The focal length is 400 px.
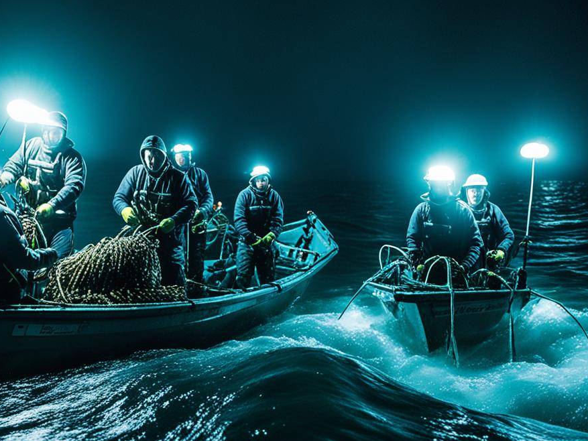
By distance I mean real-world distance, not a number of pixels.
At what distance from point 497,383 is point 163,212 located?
548cm

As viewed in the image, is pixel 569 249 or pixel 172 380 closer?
pixel 172 380

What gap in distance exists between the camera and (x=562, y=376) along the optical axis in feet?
20.9

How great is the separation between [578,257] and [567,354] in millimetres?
12069

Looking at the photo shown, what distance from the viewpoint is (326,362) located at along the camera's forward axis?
4491mm

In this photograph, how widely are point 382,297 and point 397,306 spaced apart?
43cm

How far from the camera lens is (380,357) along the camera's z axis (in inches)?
278

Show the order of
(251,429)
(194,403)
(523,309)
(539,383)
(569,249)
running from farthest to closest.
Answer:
(569,249) → (523,309) → (539,383) → (194,403) → (251,429)

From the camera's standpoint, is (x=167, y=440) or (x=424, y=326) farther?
(x=424, y=326)

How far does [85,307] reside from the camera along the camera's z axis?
4.32m

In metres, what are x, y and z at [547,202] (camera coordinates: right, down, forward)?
(28.82, -2.19, 51.42)

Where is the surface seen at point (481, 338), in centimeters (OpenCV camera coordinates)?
(310, 201, 739)

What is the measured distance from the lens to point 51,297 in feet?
15.5

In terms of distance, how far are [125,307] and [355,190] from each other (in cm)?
7103

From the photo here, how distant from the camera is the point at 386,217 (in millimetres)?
30516

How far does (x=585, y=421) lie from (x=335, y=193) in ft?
182

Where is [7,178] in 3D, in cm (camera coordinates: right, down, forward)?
(-450, -65, 563)

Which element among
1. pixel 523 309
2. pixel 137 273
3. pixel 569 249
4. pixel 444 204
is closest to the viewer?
pixel 137 273

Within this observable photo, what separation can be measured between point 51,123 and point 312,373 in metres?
5.41

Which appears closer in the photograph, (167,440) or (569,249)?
(167,440)

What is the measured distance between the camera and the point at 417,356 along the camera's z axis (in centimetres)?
691

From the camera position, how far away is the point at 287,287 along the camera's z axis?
794 centimetres

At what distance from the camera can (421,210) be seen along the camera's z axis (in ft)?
24.5
